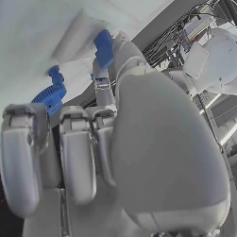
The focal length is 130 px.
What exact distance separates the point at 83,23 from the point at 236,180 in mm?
3428

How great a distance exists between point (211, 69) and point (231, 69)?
0.128 feet

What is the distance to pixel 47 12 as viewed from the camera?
0.064 m

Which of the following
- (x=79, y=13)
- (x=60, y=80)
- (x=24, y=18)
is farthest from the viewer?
(x=60, y=80)

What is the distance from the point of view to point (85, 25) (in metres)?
0.095

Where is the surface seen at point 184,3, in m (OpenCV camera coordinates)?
(0.168, -0.234, 0.240)

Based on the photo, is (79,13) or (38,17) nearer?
(38,17)

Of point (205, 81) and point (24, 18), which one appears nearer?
point (24, 18)

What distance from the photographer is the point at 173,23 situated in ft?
1.286

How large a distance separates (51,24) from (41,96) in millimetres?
100

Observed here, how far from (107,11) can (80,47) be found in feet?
0.132

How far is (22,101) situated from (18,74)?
5.3 centimetres

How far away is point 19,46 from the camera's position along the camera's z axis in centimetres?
6.9

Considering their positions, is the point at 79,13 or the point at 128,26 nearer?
the point at 79,13

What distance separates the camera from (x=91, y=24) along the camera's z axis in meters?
0.100

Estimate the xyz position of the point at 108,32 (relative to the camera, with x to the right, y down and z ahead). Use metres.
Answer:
(-0.012, -0.072, 0.122)

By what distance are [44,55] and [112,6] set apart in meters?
0.073

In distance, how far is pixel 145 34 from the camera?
0.300m

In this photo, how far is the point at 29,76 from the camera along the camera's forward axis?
108mm

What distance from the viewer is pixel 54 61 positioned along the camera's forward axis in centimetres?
12.2

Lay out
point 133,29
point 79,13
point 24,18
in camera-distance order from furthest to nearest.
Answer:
point 133,29
point 79,13
point 24,18

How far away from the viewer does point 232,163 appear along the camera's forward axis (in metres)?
2.276

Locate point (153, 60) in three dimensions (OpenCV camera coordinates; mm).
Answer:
(175, -231, 594)
